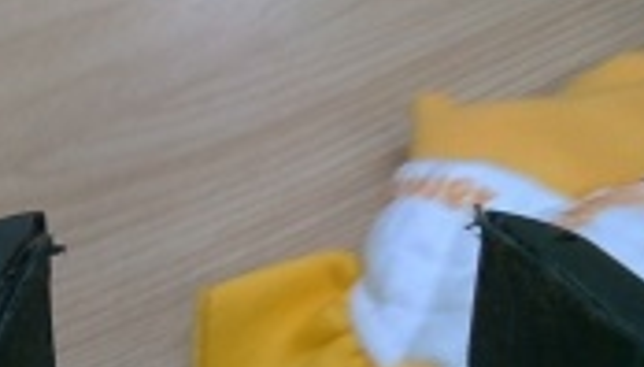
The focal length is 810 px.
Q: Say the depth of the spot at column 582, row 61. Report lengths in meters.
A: Estimated at 0.226 m.
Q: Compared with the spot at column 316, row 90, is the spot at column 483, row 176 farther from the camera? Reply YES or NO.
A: NO
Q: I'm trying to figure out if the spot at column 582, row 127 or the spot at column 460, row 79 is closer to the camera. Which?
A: Looks like the spot at column 582, row 127.
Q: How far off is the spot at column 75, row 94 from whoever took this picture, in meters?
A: 0.198 m.
